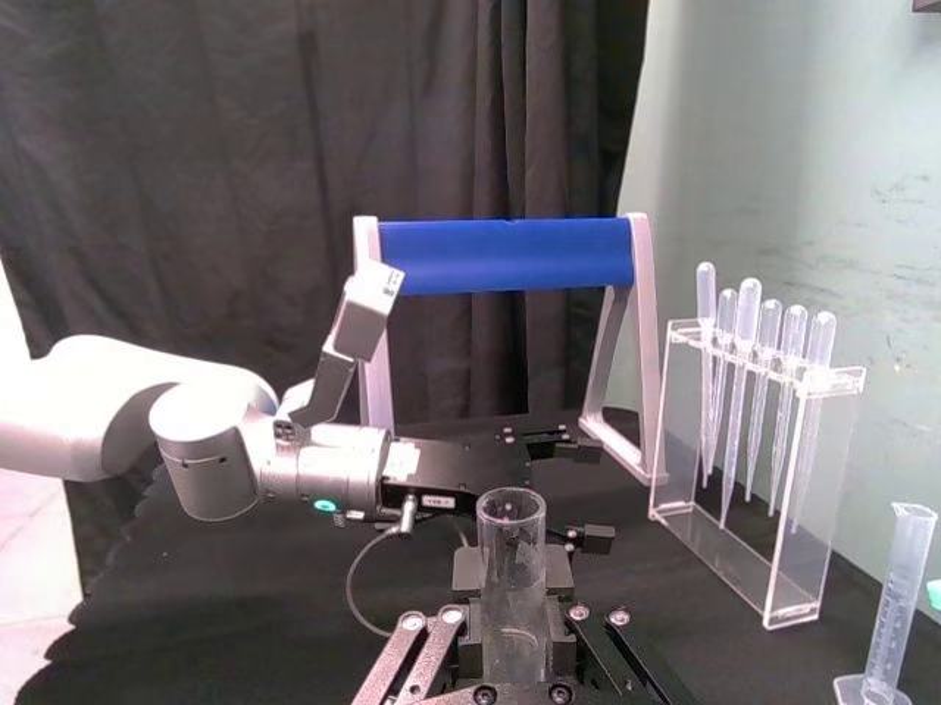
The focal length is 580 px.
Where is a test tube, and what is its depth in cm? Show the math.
Pixel: (510, 513)
Edges: (483, 586), (544, 584)
Size in pixels = √((544 − 483)² + (586 − 584)²) = 61 px
Real size ≈ 1.6 cm
Depth = focal length × real size ÷ size in pixels = 580 × 1.6 ÷ 61 = 15.2 cm
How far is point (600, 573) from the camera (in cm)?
46.6
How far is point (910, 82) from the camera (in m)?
0.67
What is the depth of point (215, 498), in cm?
37.2
